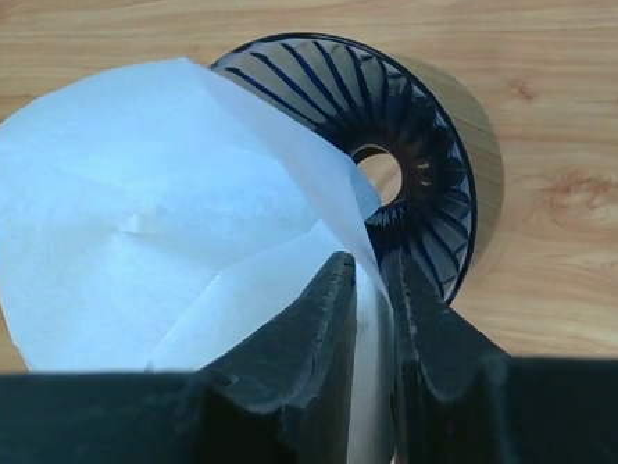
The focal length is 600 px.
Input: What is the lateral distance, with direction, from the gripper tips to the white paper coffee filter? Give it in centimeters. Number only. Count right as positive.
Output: -4
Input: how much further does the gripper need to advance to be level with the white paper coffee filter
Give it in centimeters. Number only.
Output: 1
